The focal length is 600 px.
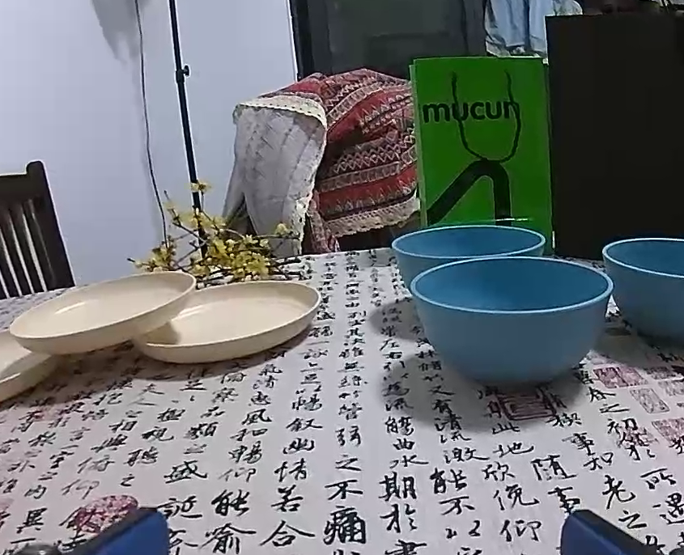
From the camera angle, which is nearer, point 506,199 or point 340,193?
point 506,199

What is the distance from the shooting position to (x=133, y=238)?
209.0 cm

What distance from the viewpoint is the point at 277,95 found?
4.840ft

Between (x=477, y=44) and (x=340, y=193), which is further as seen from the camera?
(x=477, y=44)

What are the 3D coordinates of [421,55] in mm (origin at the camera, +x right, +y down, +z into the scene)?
(301, -886, 2259)

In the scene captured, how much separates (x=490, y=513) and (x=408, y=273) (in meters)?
0.310

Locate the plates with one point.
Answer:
(107, 311)

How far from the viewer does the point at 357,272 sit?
819 millimetres

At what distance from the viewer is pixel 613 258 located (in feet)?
1.754

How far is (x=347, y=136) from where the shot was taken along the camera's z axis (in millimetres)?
1354

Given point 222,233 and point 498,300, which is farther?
point 222,233

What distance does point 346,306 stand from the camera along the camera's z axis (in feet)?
2.238

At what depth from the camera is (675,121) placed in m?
0.652

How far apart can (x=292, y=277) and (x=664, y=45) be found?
58.2 cm

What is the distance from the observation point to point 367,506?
1.043 feet

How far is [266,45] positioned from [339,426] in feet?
6.536

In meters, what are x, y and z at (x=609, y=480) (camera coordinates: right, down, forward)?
(0.155, 0.113, 0.308)

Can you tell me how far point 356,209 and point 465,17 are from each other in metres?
1.251
